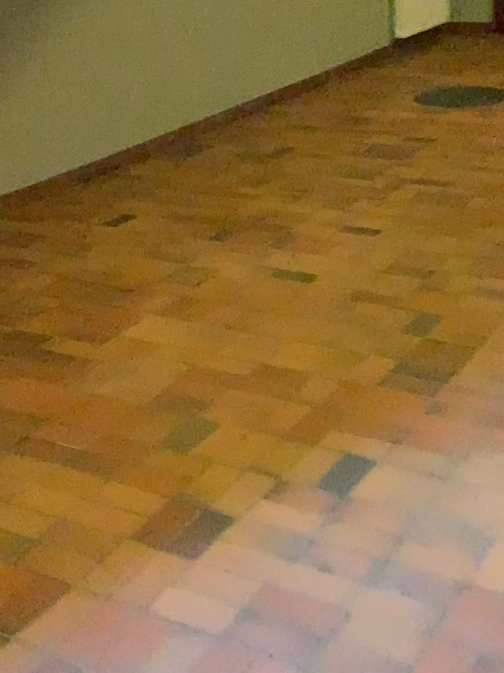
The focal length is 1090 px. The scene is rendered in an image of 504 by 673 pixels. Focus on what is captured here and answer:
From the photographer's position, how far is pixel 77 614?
248 centimetres

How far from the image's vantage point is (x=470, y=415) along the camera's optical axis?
3.22m

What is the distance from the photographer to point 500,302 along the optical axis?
3957 mm

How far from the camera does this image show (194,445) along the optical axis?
125 inches

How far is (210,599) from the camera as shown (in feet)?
8.22

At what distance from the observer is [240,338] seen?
383cm

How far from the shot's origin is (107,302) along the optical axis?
422 centimetres

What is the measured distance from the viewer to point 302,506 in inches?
112

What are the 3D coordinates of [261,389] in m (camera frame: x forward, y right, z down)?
(3.46, 0.03, 0.17)

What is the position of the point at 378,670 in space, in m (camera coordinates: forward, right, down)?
(2.26, 0.26, 0.68)

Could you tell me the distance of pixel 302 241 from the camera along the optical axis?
4705 millimetres
